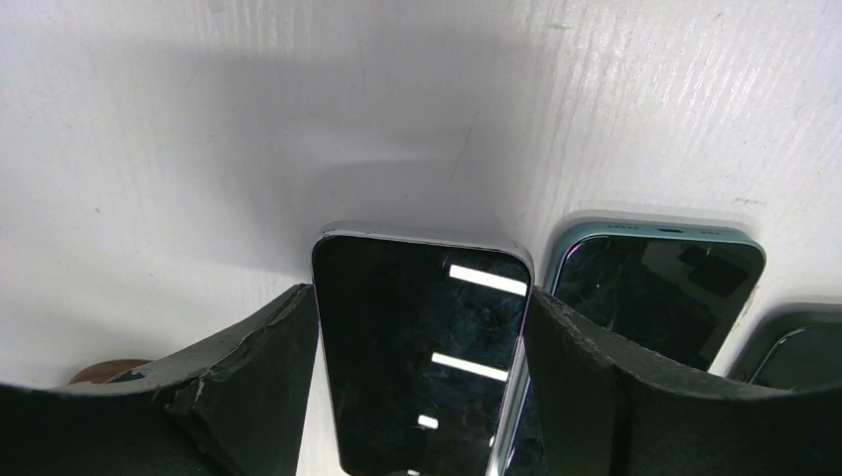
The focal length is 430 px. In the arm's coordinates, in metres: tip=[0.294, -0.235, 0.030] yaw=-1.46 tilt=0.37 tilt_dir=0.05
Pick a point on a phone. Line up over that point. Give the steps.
Phone: at (422, 290)
Spot straight below the gripper: (422, 295)
Error right in the picture ≈ 0.000 m
Error up in the picture ≈ 0.003 m
Picture right, in the arm's axes = (cos(yaw), sin(yaw)) = (cos(-1.46), sin(-1.46)) = (0.111, -0.994)
Picture up, in the arm's axes = (-sin(yaw), cos(yaw)) = (0.994, 0.111)
Move = error right × picture right + error up × picture up = 0.000 × (0.111, -0.994) + 0.003 × (0.994, 0.111) = (0.003, 0.000) m
Goal = tip + move = (0.294, -0.235) + (0.003, 0.000) = (0.297, -0.235) m
Distance to move = √(0.003² + 0.000²) = 0.003 m
Already lined up (within 0.02 m)? 0.003 < 0.02, so yes
